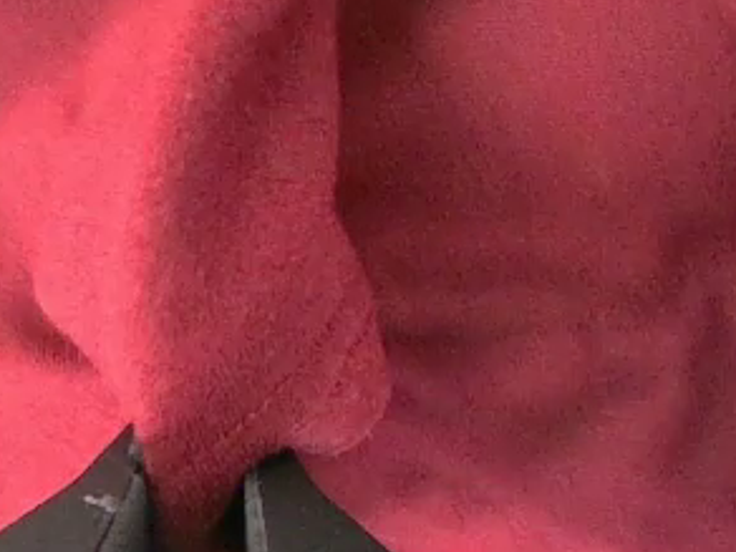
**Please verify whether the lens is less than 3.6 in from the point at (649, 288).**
No

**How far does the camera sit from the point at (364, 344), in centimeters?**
14.3 cm

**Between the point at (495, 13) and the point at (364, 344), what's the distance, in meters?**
0.052 m

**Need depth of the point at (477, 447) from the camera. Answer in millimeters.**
166 mm

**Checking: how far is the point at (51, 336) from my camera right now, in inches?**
7.2 in

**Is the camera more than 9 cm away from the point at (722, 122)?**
Yes

